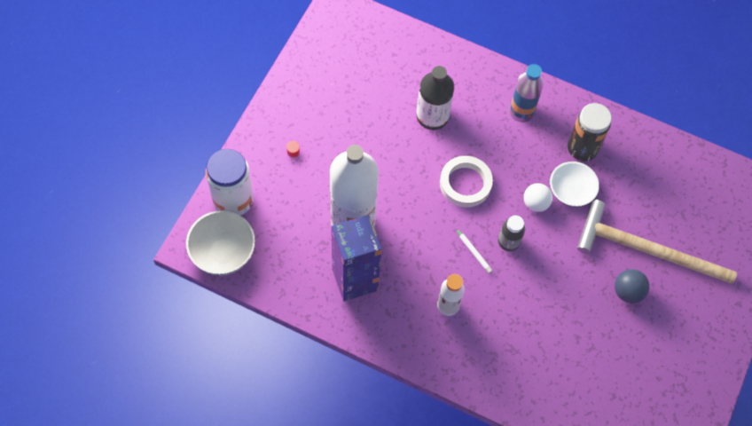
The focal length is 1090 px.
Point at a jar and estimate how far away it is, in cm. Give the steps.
Pixel: (230, 181)
Endpoints: (209, 186), (250, 178)
Apparent span = √((250 - 209)² + (186 - 178)²) = 42 px
Physical span ≈ 7.9 cm
Distance from the camera = focal length × physical span / apparent span = 1090 × 7.9 / 42 = 205.0 cm
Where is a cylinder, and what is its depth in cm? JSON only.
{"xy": [293, 149], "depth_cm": 223.0}
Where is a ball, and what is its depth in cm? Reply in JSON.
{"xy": [537, 197], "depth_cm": 216.8}
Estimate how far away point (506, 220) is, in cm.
213.1
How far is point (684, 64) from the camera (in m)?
3.471
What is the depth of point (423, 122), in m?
2.268
